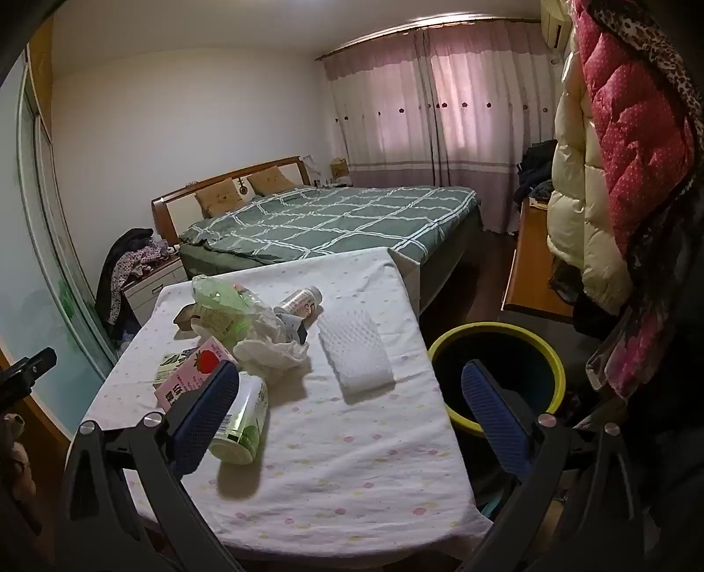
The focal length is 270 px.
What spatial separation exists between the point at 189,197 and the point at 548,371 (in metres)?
2.780

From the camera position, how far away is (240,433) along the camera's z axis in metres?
0.218

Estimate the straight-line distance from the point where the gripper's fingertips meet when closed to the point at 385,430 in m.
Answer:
0.180

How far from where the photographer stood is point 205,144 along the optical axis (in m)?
2.205

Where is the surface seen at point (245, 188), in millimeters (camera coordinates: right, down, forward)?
(-1110, -1067, 2611)

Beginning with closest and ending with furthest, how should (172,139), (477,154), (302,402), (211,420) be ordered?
(211,420) < (302,402) < (172,139) < (477,154)

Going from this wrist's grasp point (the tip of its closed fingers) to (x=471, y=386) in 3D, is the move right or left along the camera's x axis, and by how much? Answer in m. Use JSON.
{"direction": "right", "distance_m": 0.050}

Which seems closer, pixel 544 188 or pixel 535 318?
pixel 535 318

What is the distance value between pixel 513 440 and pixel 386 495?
19.4 centimetres

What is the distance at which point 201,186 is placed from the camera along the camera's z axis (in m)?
2.244

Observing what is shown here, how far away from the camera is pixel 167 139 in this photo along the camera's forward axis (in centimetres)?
186.9

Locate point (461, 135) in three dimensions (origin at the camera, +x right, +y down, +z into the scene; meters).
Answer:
(1.246, -1.689, 2.477)

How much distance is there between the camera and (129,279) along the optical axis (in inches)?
63.31

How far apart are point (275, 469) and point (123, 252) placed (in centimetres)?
224.6

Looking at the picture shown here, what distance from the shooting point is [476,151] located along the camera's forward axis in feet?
8.041

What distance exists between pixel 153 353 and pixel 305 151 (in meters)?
3.416

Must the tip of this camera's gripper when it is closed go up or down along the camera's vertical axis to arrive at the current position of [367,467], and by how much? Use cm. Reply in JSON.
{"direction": "down", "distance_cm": 14.1}

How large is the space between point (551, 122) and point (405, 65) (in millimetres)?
1783

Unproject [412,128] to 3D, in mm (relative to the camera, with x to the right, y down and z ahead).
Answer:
(749, -1903, 2765)

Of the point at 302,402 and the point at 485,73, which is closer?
the point at 302,402

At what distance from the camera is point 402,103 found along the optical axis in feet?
8.726

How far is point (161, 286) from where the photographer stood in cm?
181.2

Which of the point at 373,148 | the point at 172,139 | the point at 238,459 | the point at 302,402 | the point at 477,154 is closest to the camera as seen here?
the point at 238,459

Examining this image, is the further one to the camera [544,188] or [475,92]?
[475,92]

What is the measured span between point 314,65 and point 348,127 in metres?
1.187

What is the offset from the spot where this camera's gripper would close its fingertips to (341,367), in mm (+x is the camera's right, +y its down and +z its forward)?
(-11, 66, 210)

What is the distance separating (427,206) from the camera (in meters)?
1.694
